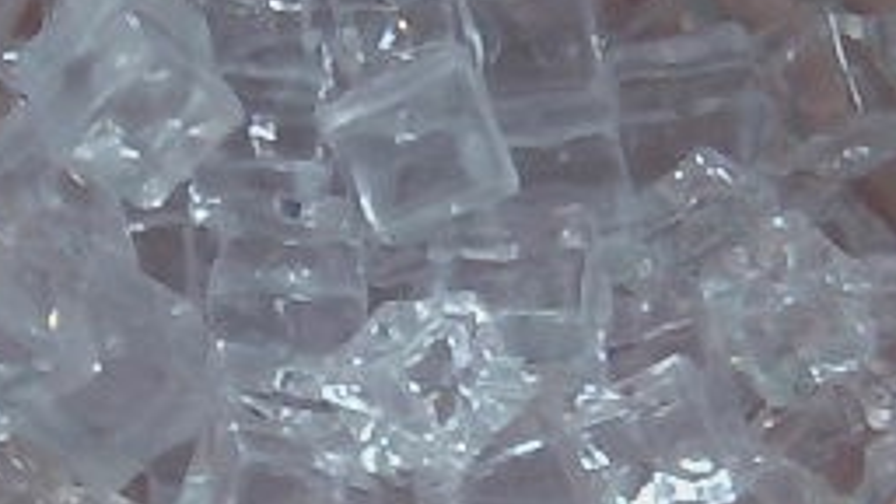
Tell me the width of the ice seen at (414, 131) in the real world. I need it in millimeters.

23 millimeters

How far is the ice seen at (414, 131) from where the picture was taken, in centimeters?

23.9 centimeters

